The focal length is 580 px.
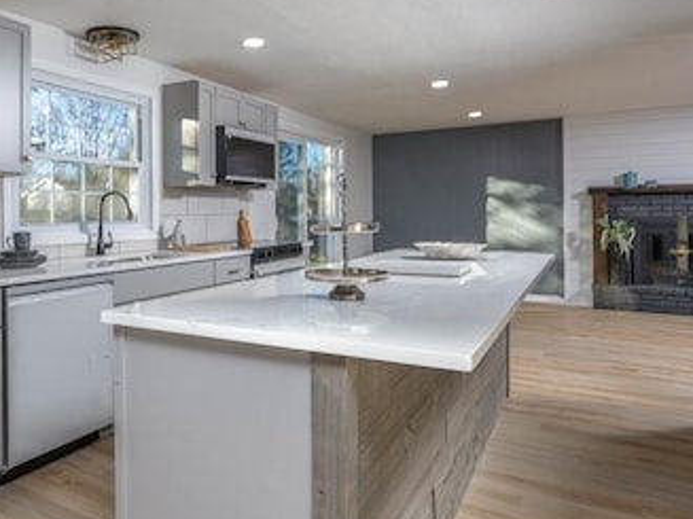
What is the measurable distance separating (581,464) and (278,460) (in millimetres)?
2035

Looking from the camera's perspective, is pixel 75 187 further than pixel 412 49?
No

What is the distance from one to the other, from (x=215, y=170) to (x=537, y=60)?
246cm

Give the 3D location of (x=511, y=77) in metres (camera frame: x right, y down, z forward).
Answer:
(1.30, -1.51, 5.00)

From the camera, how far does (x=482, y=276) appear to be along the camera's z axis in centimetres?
236

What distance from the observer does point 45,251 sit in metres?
3.06

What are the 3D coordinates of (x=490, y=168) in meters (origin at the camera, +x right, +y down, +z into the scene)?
(1.76, -1.20, 7.87)

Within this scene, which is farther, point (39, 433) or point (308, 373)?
point (39, 433)

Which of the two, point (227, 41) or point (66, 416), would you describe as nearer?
point (66, 416)

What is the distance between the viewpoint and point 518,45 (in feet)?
13.2

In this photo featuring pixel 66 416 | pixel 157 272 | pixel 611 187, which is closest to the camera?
pixel 66 416

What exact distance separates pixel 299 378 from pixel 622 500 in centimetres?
190

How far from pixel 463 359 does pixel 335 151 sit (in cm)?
631

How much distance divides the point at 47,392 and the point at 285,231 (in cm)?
394

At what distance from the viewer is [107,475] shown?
8.25 feet

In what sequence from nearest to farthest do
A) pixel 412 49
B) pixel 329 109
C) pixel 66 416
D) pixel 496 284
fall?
pixel 496 284, pixel 66 416, pixel 412 49, pixel 329 109

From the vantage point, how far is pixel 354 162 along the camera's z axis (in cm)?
783

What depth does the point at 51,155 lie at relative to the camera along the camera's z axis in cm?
310

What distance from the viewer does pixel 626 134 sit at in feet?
23.9

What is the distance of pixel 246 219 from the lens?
521cm

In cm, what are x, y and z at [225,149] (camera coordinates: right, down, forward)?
(-90, -81, 412)

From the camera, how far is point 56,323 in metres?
2.46

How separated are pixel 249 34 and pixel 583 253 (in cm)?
547
